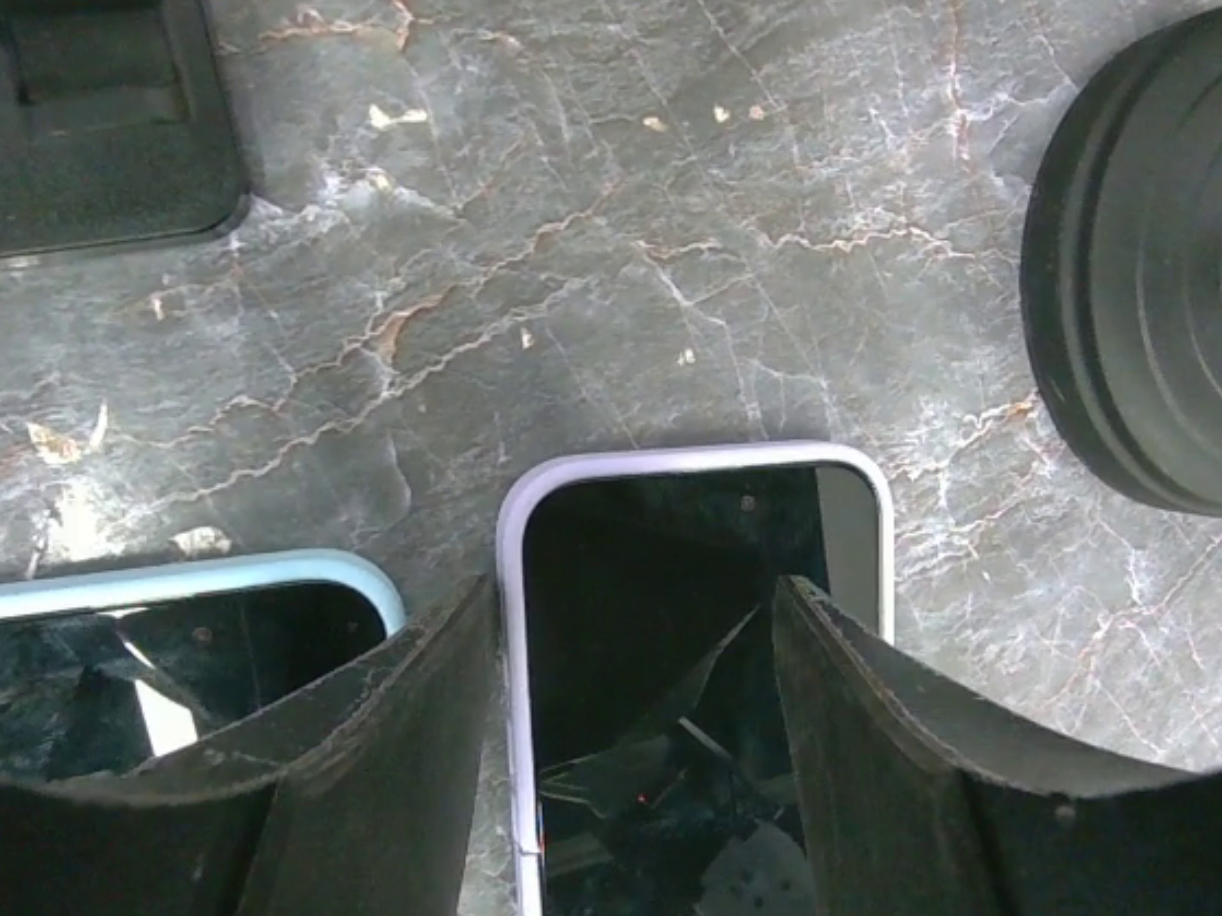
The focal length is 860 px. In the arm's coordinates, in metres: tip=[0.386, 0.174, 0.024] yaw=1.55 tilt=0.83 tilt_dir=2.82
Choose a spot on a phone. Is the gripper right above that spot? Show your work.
Phone: at (665, 884)
Going straight down, the gripper lands at: (632, 593)
Error right in the image ~ 0.006 m
Error up in the image ~ -0.057 m
Image right, in the arm's axes = (cos(yaw), sin(yaw)) = (cos(1.55), sin(1.55)) = (0.021, 1.000)
Image up, in the arm's axes = (-sin(yaw), cos(yaw)) = (-1.000, 0.021)
Move = error right * image right + error up * image up = 0.006 * (0.021, 1.000) + (-0.057) * (-1.000, 0.021) = (0.057, 0.005) m
New position = tip + move = (0.386, 0.174) + (0.057, 0.005) = (0.443, 0.179) m
Distance to move = sqrt(0.057**2 + 0.005**2) = 0.057 m
Lined up (within 0.02 m)? 0.057 >= 0.02, so no
